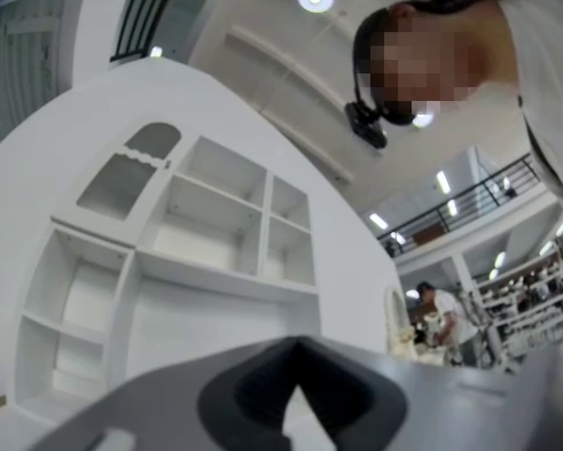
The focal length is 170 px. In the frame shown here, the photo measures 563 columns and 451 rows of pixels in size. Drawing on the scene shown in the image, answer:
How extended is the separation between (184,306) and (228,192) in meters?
0.661

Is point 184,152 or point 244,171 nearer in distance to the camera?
point 184,152

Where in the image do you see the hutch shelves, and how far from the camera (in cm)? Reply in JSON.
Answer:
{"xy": [213, 232], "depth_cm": 82.6}

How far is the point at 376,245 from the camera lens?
207.3cm

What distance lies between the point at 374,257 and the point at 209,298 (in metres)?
1.807

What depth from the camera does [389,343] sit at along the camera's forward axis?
1.166 metres

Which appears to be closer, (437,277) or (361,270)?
(361,270)

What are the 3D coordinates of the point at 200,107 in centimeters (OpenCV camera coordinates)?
(-68.4, -100.6, 128.1)

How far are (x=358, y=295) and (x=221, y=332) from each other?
1.092m

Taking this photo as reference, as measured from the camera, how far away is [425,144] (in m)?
4.023

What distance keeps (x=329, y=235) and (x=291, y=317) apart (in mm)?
818

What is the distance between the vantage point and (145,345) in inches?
16.90

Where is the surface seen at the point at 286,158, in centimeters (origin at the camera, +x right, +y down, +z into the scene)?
(3.9, -64.7, 165.0)

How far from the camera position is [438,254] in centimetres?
296.2

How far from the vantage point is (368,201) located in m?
5.690

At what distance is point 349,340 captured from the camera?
931mm

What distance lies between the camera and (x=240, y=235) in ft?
2.931

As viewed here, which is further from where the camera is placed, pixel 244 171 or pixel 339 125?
pixel 339 125
